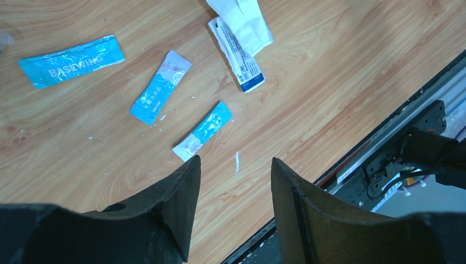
Prompt: How much more forward travel do the fingers need to be level with the blue pack at pixel <49, 69> (cm)?
Response: 8.6cm.

Prompt: How far do I shift left or right to line up with the blue pack at pixel <49, 69> (cm)?
Response: 15.7cm to the left.

